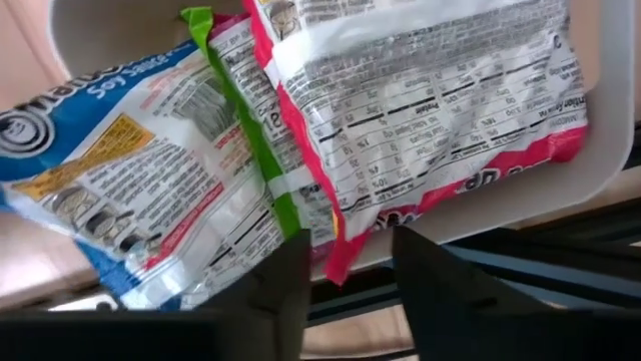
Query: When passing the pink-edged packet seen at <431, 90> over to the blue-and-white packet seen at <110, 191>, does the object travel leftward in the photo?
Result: yes
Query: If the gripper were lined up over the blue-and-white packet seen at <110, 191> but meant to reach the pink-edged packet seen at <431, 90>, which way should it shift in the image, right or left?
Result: right
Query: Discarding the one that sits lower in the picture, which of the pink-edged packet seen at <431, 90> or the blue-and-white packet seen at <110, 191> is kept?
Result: the pink-edged packet
